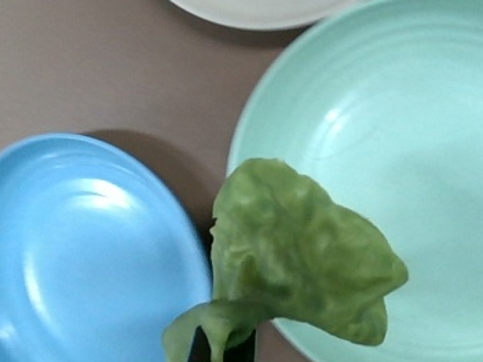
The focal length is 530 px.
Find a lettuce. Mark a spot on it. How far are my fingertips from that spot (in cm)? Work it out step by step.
Where the fingertips would meet: pixel (225, 352), depth ≈ 16.4 cm
Lettuce: pixel (295, 256), depth ≈ 16.0 cm
Forward = object depth - fingertip depth = 16.0 - 16.4 = -0.4 cm
Right of the fingertips ≈ 2.1 cm
Down from the fingertips ≈ -3.0 cm
Total distance = √(forward² + right² + down²) = √((-0.4)² + 2.1² + (-3.0)²) = 3.7 cm
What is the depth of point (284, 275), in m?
0.158
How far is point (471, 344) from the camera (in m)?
0.269
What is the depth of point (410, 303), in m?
0.280
